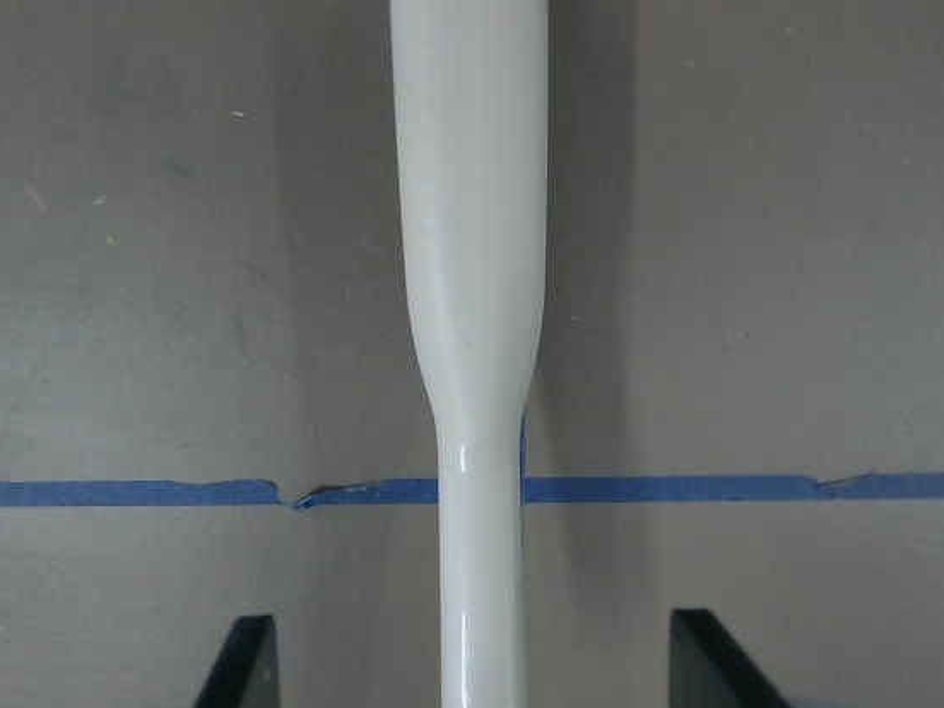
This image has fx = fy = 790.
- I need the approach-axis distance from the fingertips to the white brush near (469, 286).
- Roughly 5.5 cm ahead of the tips.
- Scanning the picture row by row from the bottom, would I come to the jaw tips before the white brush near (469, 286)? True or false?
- True.
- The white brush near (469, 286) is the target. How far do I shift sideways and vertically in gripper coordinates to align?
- Move the gripper 0.3 cm to the right and 7.1 cm up.
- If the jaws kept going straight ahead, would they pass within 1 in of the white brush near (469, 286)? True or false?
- false
